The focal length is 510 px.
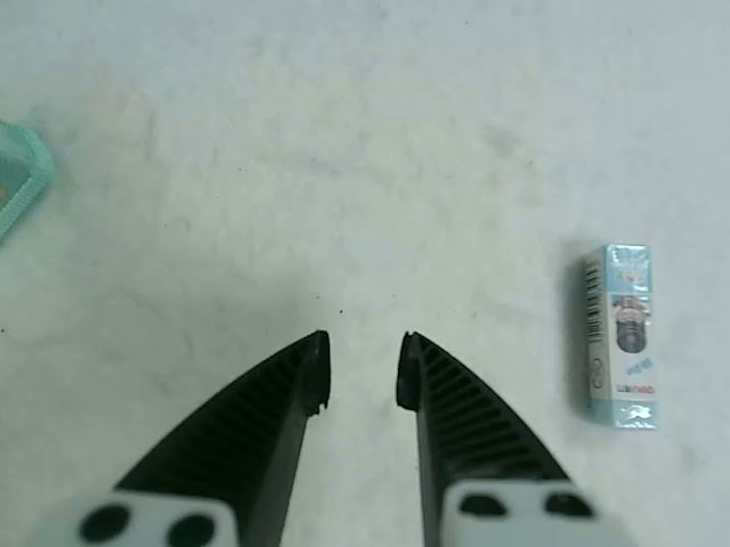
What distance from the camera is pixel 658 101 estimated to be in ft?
0.650

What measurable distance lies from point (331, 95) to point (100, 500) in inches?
6.32

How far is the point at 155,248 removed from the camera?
7.24 inches

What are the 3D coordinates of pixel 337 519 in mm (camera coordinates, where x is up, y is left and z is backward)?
(-80, 13, -167)

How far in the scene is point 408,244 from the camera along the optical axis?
18.6 cm

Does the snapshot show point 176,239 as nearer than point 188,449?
No

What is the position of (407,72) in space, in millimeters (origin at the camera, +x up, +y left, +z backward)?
(78, -12, -199)

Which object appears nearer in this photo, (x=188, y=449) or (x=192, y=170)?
(x=188, y=449)

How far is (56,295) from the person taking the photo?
0.180 metres

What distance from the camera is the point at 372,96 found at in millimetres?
197

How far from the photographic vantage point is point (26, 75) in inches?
7.77

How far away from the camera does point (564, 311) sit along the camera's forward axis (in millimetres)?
182

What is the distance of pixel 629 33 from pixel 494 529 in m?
0.203

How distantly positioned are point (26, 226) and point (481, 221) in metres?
0.164

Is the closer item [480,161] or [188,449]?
[188,449]

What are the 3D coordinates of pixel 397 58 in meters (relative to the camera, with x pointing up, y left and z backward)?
(0.084, -0.008, -0.200)

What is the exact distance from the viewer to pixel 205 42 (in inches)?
7.91

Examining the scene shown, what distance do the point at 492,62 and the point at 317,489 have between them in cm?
16.9

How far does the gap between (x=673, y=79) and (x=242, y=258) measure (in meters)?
0.179

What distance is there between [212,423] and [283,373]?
2.2cm

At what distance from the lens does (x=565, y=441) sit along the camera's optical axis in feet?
0.573
